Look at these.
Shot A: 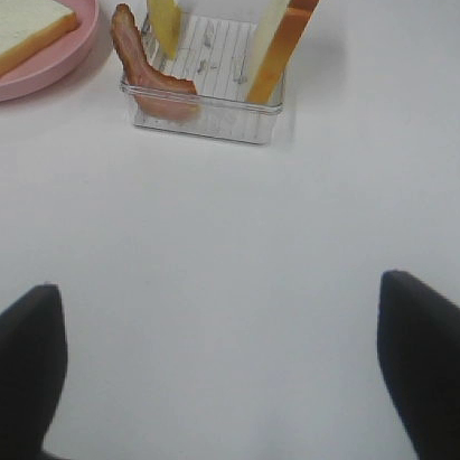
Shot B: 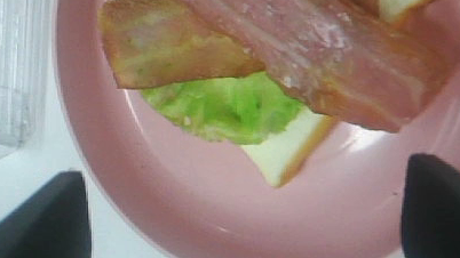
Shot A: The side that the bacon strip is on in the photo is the left.
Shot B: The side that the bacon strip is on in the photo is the right.
